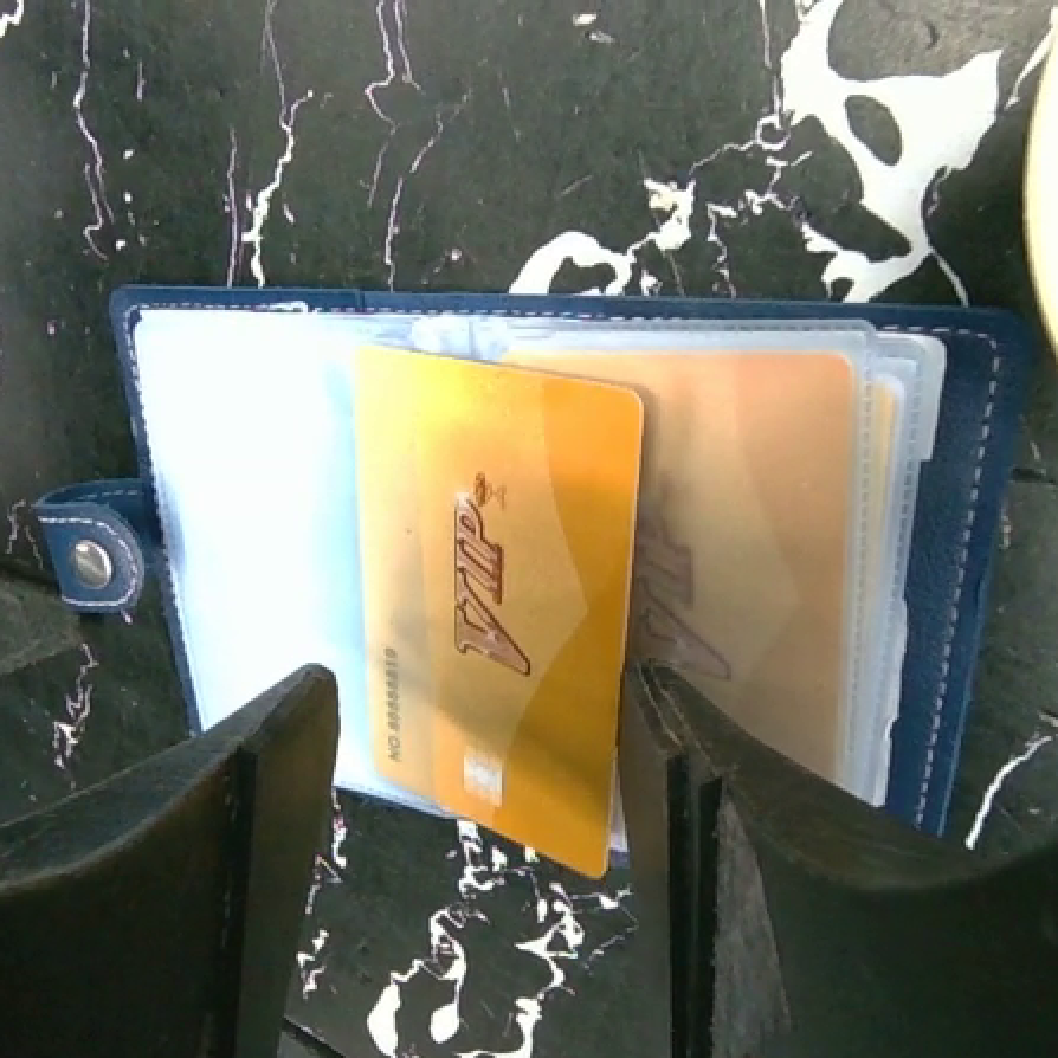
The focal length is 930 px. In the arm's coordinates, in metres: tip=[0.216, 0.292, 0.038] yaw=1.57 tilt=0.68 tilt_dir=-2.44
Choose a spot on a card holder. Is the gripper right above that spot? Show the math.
Card holder: at (107, 531)
Spot straight below the gripper: (510, 652)
Gap right in the picture ≈ -0.083 m
Gap up in the picture ≈ 0.011 m
Picture right, in the arm's axes = (cos(yaw), sin(yaw)) = (cos(1.57), sin(1.57)) = (0.001, 1.000)
Picture up, in the arm's axes = (-sin(yaw), cos(yaw)) = (-1.000, 0.001)
Move = gap right × picture right + gap up × picture up = -0.083 × (0.001, 1.000) + 0.011 × (-1.000, 0.001) = (-0.011, -0.083) m
Target = tip + move = (0.216, 0.292) + (-0.011, -0.083) = (0.205, 0.209) m
Distance to move = √((-0.011)² + (-0.083)²) = 0.084 m
Lined up (within 0.02 m)? 0.084 ≥ 0.02, so no
